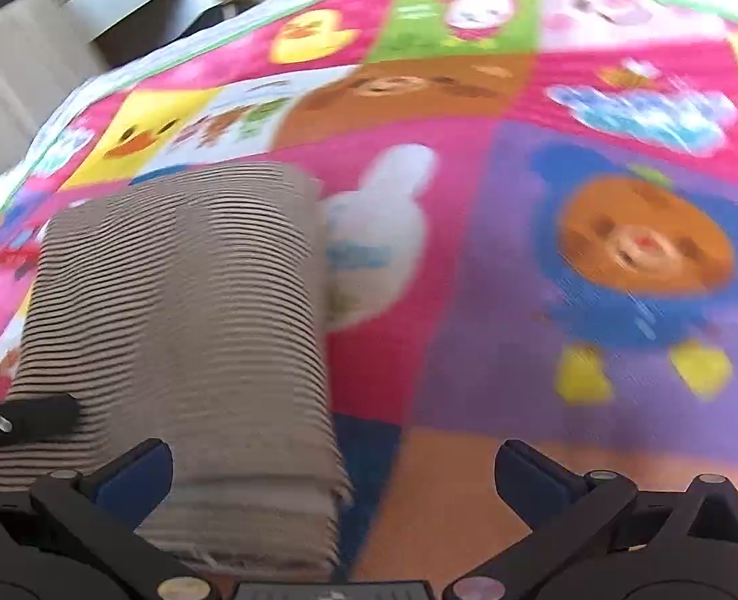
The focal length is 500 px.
| distance from camera to the spot at pixel 255,368 | 18cm. |
| the spot at pixel 196,290 camera depth | 20cm. |
| foreground pick, the spot at pixel 520,223 vs the spot at pixel 679,243 | The spot at pixel 679,243. |
| closest between the spot at pixel 506,111 and the spot at pixel 43,326 | The spot at pixel 43,326. |
| viewer distance to the spot at pixel 126,193 | 26cm. |
| dist the spot at pixel 506,111 to the spot at pixel 520,223 | 12cm. |
